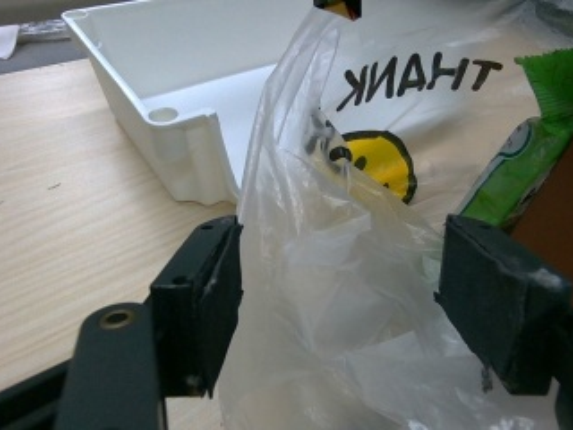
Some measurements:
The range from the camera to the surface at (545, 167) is 0.127 m.
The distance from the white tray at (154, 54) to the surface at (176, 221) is 0.182 m.
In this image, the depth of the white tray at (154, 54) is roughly 0.359 m.
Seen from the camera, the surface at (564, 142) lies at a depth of 0.118 m.
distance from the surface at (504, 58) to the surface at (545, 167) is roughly 0.156 m
